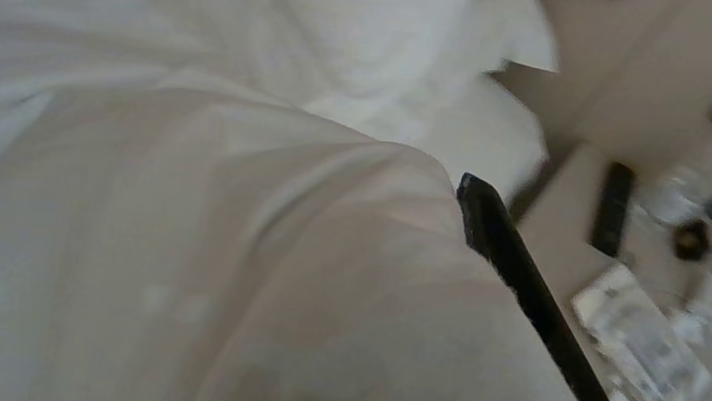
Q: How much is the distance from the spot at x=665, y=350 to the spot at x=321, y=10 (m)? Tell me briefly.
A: Somewhere around 0.568 meters.
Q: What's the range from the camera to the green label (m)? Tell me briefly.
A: There isn't a green label in this view.
